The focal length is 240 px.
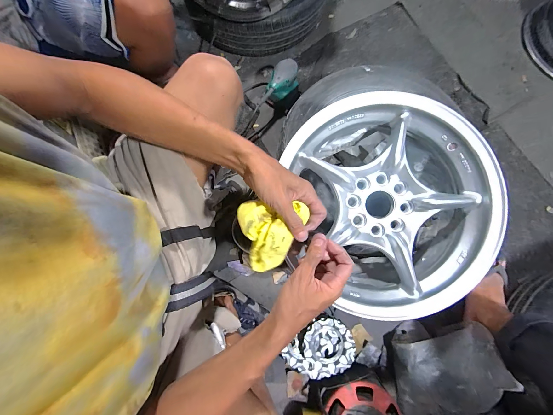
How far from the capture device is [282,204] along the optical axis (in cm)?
31.4

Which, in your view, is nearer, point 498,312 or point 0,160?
point 0,160

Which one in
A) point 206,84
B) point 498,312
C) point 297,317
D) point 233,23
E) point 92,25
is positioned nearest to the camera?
point 297,317

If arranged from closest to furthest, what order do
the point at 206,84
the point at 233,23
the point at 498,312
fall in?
the point at 206,84 → the point at 498,312 → the point at 233,23

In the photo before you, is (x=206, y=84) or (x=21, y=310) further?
(x=206, y=84)

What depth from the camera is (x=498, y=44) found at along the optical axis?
0.931 meters

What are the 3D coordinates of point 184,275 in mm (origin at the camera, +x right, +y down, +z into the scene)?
(-151, 111, 396)

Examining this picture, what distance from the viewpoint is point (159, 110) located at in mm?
301

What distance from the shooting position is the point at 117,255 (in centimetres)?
24.9

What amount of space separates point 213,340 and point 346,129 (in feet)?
1.586

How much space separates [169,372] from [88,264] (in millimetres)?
259

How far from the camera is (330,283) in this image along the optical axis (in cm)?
33.5

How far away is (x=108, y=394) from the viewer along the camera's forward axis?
22.9 cm

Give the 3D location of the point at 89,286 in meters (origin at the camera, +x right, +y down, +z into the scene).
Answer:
(-0.165, 0.069, 0.212)

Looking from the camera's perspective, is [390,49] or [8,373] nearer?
[8,373]

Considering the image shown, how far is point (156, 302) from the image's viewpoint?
0.323m

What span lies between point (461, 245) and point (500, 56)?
936 millimetres

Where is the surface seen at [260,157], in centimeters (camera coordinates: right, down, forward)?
(-2.1, -6.4, 31.0)

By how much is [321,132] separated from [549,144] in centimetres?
92.4

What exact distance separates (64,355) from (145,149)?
11.24 inches

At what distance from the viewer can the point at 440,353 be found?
0.625 metres

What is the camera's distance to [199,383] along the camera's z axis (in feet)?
1.036

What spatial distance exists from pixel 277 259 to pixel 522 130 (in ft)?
3.416
